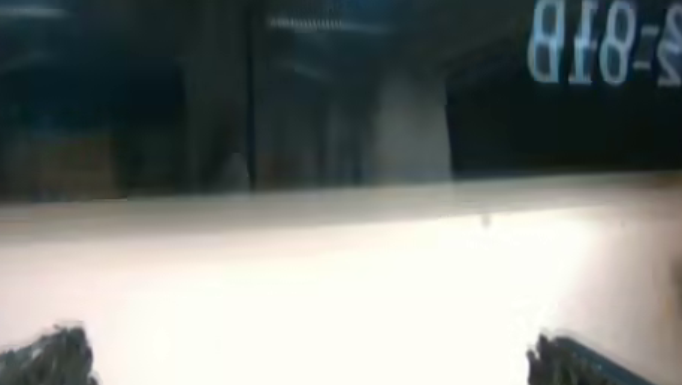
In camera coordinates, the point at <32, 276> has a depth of 577 mm.
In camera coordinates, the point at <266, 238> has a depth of 663 mm.
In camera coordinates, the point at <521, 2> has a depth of 782 mm.
